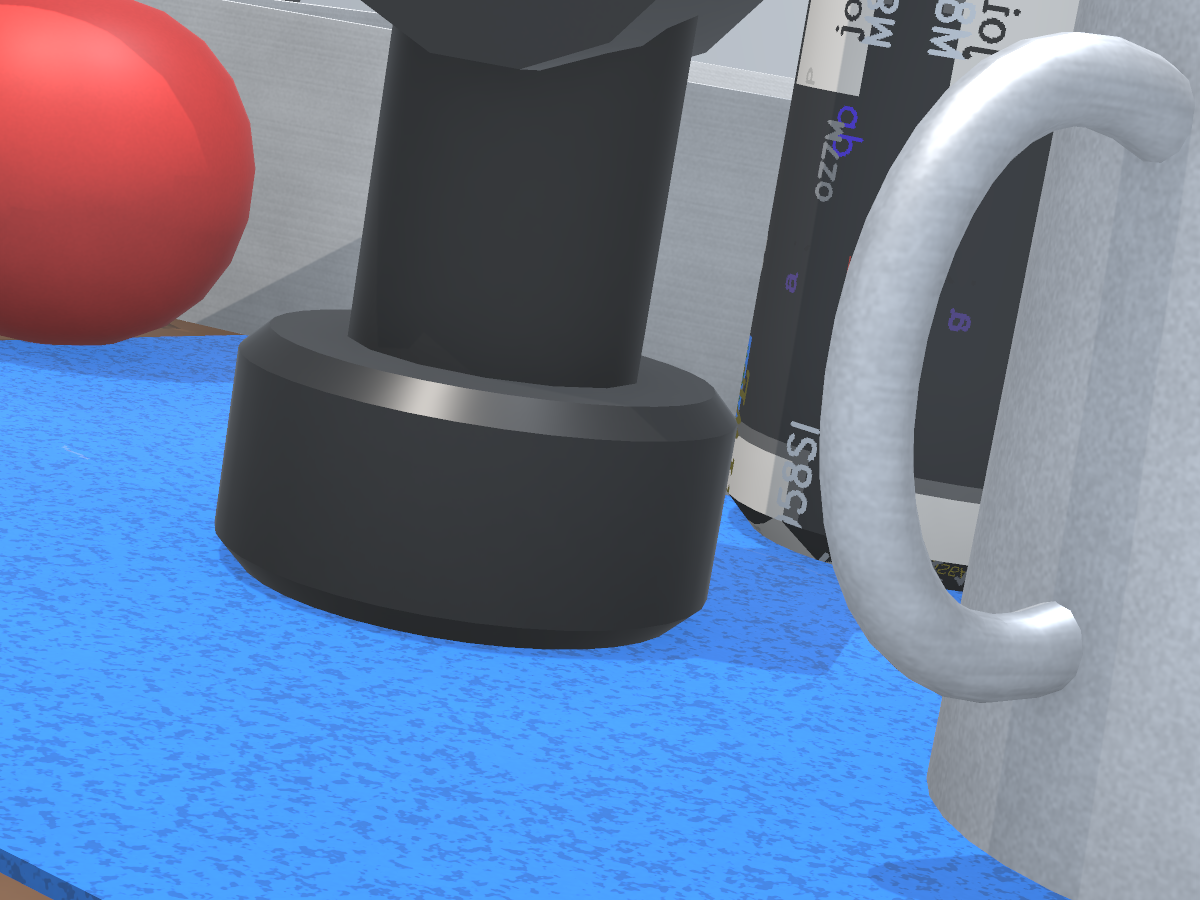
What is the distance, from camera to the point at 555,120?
0.324 m

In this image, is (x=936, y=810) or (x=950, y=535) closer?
(x=936, y=810)

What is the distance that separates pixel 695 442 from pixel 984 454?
0.271 feet

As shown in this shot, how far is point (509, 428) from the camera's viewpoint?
31.6cm

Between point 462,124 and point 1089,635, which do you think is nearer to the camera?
point 1089,635

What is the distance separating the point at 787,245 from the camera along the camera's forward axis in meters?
0.413

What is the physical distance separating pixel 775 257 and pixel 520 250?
10.0 centimetres

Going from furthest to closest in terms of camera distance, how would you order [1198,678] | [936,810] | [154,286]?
[154,286]
[936,810]
[1198,678]

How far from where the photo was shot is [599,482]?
0.322m

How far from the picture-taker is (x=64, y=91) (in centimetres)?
45.8

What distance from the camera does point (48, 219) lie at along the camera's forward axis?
0.459 m

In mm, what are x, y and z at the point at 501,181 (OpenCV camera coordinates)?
(-14, -37, 325)

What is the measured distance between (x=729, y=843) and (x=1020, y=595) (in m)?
0.044

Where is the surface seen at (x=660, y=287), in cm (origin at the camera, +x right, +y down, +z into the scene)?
(1.3, -3.5, 51.2)

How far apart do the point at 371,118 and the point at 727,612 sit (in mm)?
208

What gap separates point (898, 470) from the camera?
0.242 metres

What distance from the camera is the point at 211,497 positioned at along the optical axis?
15.18 inches
